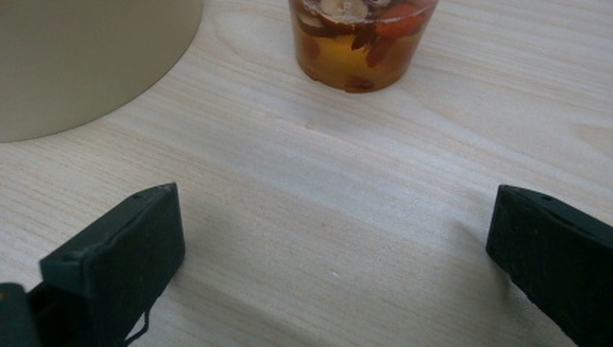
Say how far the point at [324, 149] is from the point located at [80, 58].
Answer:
85 mm
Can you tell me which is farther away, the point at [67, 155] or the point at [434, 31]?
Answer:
the point at [434, 31]
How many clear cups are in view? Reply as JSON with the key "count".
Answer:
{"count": 1}
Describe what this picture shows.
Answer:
A pale wooden surface seen between two dark gripper fingers, with a clear cup of amber liquid and colourful pieces at the top and part of a beige rounded object at the upper left.
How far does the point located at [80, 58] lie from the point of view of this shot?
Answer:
100 mm
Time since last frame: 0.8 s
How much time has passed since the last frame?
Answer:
It has been 0.8 s since the last frame.
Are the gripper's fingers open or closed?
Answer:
Open, with a gap between them
